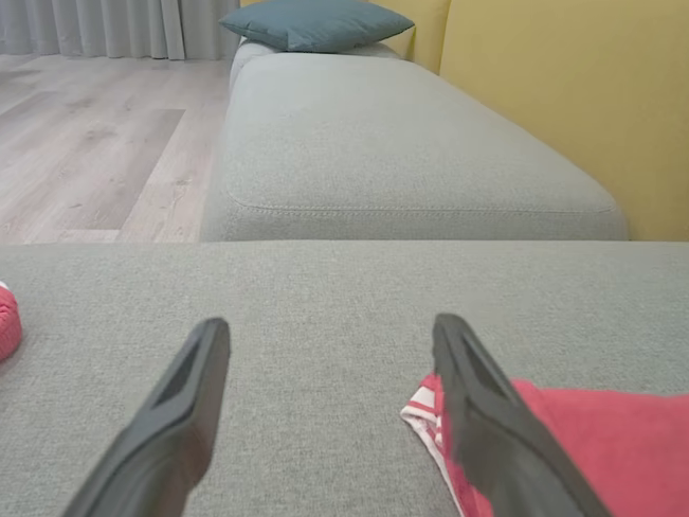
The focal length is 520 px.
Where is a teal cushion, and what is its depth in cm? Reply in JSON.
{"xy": [315, 22], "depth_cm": 157.3}
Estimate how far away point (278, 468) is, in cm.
23.8
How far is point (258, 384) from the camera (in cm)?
28.4
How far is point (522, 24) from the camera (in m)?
1.062
